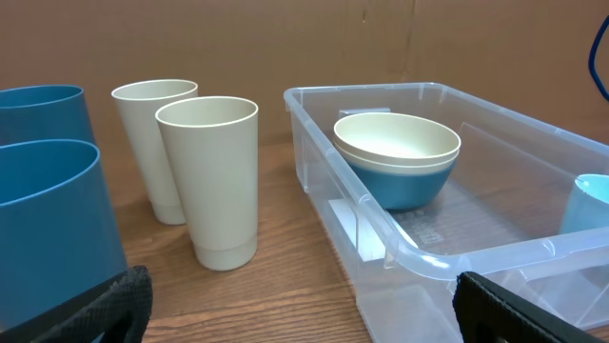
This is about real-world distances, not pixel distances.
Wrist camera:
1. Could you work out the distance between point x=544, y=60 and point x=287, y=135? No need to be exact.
24 in
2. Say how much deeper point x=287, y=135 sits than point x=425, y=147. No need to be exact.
7 in
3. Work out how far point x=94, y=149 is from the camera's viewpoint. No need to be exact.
8 in
